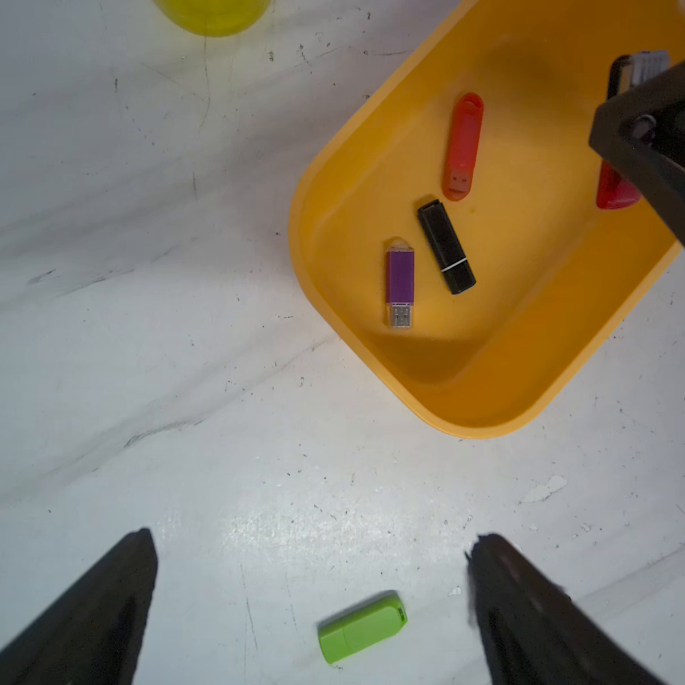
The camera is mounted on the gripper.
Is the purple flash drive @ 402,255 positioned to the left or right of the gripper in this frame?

Right.

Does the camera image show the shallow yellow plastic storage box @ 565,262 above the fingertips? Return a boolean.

True.

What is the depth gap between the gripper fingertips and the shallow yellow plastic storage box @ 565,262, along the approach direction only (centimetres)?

19.0 centimetres.

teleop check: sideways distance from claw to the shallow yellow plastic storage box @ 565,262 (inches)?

Right 6.5 inches.

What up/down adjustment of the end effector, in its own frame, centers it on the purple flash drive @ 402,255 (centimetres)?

Up 2.2 centimetres.

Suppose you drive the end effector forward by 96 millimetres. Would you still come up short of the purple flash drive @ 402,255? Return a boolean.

True

